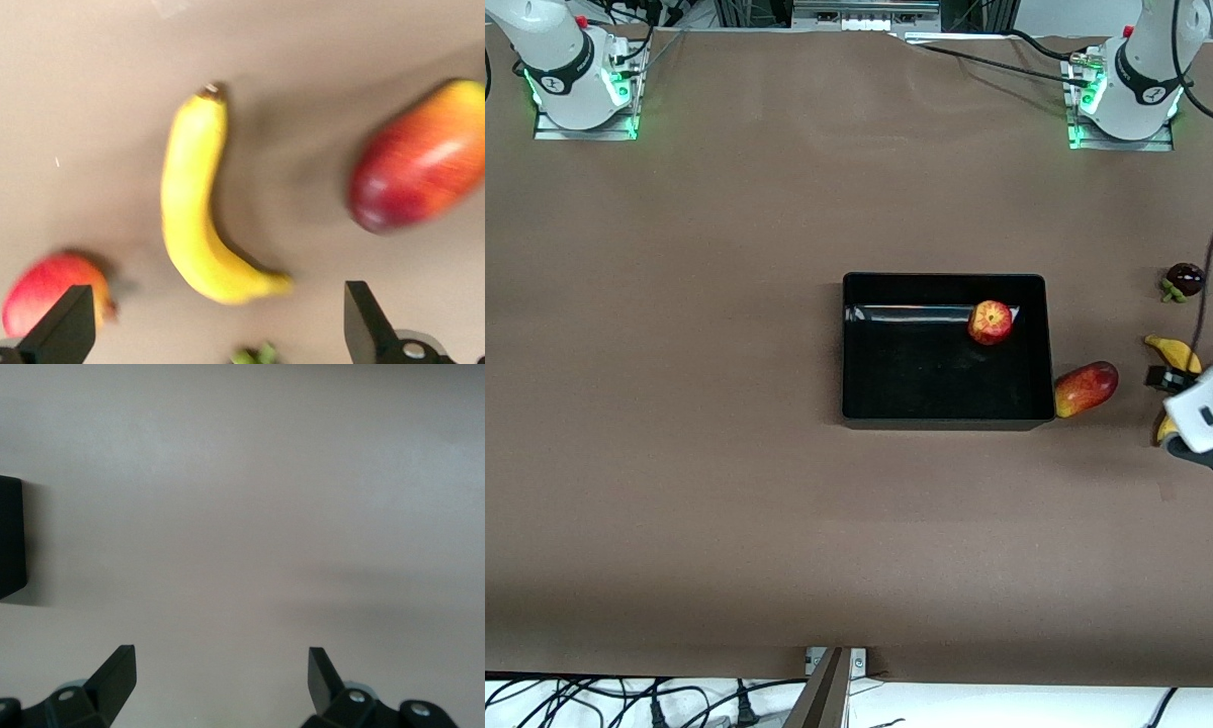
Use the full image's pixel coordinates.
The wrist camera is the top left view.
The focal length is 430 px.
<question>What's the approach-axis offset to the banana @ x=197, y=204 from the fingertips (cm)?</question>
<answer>Roughly 13.9 cm ahead of the tips.</answer>
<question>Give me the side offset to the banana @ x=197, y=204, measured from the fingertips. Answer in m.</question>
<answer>From here, 0.026 m left.</answer>
